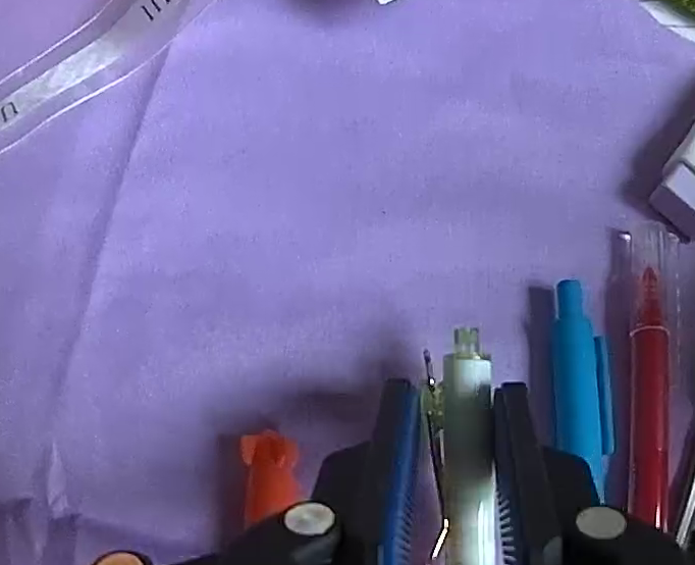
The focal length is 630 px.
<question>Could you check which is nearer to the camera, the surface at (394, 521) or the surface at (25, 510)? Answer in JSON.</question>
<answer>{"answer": "surface at (394, 521)"}</answer>
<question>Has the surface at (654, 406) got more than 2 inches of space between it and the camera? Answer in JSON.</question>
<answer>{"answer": true}</answer>
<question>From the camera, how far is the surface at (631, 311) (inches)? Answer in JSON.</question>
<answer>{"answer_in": 5.8}</answer>
